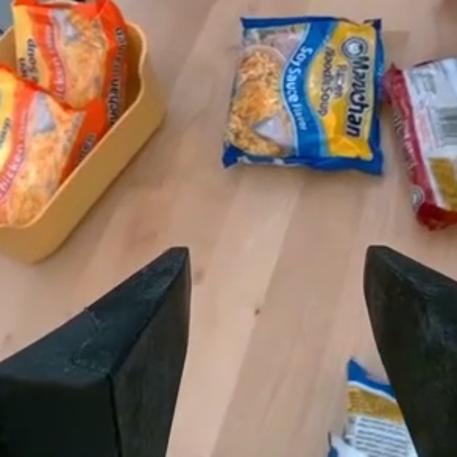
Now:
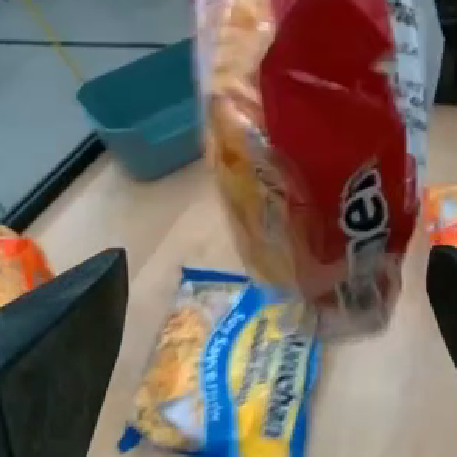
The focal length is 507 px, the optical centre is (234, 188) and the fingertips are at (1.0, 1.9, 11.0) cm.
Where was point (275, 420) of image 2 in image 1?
[353, 124]
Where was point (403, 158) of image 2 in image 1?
out of view
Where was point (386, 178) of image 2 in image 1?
out of view
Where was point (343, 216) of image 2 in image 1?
out of view
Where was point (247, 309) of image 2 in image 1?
[313, 43]
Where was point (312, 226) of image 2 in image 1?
out of view
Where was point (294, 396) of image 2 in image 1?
[366, 105]
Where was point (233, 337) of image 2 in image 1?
[305, 67]
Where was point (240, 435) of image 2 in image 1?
[327, 138]
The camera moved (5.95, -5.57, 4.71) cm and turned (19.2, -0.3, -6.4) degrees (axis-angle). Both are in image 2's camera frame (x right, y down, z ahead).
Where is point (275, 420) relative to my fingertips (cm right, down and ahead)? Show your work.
Same point in image 1: (353, 124)
Lens distortion: small
Corrected for the turn = (353, 124) rotated by (-19.2, 0.3, 6.4) degrees = (355, 310)
Disparity in y = 310 − 420 = -110 px
Pixels from centre = 310 − 188 = 122 px
Depth = (focal length × move down − pixels from centre × move ahead) ÷ disparity = (507 × (-5.57) − 122 × 4.71) ÷ (-110) = (-2823.99 − 574.62) ÷ (-110) = -3398.61 ÷ (-110) = 30.9 cm
Right of the camera = (x − centre x) × depth ÷ focal length = (275 − 234) × 30.9 ÷ 507 = 2.5 cm
Down from the camera = (y − centre y) × depth ÷ focal length = (420 − 188) × 30.9 ÷ 507 = 14.1 cm
Offset = (right, down, depth) − fingertips = (2.5, 14.1, 30.9) − (1.0, 1.9, 11.0) = (1.5, 12.2, 19.9) cm
Between the fingers? no
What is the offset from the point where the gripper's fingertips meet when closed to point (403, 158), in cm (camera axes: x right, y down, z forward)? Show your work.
Same point in image 1: out of view, so can't triangulate
Depth ≈ 9.3 cm
Right of the camera = (x − centre x) × depth ÷ focal length = (403 − 234) × 9.3 ÷ 507 = 3.1 cm
Down from the camera = (y − centre y) × depth ÷ focal length = (158 − 188) × 9.3 ÷ 507 = -0.6 cm
Offset = (right, down, depth) − fingertips = (3.1, -0.6, 9.3) − (1.0, 1.9, 11.0) = (2.1, -2.5, -1.7) cm
Between the fingers? no
